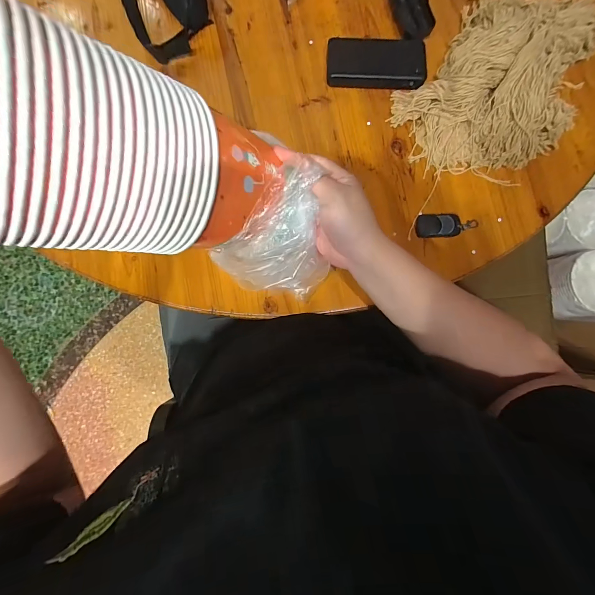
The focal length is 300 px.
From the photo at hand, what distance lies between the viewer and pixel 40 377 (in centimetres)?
113.1

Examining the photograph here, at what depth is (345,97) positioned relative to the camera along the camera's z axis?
0.470 m

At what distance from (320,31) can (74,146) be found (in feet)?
1.457

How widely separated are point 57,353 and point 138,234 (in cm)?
117.6

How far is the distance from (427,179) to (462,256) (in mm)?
131

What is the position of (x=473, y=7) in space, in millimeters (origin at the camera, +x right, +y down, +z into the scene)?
(294, -488, 481)

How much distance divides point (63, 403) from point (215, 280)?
3.592ft

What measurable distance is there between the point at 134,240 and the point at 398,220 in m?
0.363

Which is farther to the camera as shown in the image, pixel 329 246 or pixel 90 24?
pixel 90 24

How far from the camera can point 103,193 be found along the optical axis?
0.952ft

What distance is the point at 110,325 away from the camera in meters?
1.177

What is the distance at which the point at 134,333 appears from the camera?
1167 millimetres

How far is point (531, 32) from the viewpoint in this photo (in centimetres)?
38.9

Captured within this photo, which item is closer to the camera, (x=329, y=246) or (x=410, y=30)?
(x=329, y=246)

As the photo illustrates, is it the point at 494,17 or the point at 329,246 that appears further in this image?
the point at 494,17

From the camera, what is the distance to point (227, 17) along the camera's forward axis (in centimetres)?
47.1

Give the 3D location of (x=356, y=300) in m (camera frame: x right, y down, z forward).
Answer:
(0.086, 0.002, 0.446)

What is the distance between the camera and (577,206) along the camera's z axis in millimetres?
817

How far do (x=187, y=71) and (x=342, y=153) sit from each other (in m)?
0.287

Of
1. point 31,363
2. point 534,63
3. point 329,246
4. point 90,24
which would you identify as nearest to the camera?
point 329,246

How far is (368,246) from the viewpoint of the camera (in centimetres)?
33.6

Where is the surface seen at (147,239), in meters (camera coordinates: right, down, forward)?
(-0.149, -0.059, 0.295)

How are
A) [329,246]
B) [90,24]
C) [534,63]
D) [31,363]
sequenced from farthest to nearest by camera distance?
[31,363]
[90,24]
[534,63]
[329,246]
